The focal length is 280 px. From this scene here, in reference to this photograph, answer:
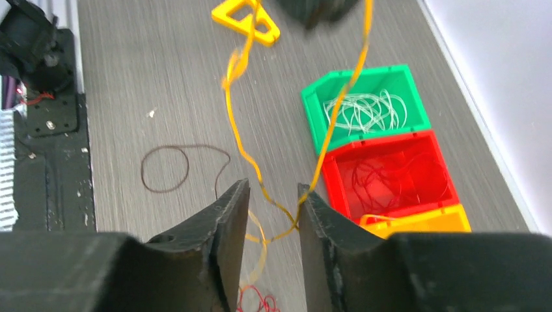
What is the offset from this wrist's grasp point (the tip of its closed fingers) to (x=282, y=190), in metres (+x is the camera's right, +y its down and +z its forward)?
(0.012, 0.038, 0.316)

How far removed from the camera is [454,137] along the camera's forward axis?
0.541 meters

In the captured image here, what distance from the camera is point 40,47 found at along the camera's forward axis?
1.230 ft

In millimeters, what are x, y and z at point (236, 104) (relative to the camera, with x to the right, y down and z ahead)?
(-73, -94, 502)

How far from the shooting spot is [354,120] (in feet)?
1.690

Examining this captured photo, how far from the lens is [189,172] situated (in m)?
0.454

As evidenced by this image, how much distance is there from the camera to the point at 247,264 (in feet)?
1.391

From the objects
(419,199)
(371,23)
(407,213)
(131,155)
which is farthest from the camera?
(371,23)

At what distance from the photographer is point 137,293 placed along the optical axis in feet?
0.123

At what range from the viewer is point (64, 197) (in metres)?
0.417

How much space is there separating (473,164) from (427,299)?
612 millimetres

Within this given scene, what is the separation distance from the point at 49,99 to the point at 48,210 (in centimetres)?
17.9

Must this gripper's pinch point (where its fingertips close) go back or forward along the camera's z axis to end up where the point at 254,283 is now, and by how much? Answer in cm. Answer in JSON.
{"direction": "forward", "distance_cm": 26.7}

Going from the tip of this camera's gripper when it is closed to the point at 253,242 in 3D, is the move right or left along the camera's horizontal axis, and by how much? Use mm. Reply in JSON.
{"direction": "left", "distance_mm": 34}

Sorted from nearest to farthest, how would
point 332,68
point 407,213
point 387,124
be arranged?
point 407,213, point 387,124, point 332,68

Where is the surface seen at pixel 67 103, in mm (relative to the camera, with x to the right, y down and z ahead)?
(-341, -88, 451)

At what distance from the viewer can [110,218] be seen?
418 millimetres

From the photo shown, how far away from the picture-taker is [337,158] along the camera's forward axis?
0.455m

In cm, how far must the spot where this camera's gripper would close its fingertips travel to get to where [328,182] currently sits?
30.6

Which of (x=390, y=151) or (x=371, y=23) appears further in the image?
(x=371, y=23)

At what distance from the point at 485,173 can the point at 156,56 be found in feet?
2.130

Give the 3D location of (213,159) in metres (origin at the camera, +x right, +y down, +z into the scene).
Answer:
(-0.106, 0.004, 0.466)

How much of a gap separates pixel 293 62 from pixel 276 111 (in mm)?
114

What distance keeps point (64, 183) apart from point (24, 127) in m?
0.113

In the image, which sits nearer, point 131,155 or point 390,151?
point 131,155

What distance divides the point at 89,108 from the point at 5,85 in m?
0.138

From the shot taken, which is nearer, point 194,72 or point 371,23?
point 194,72
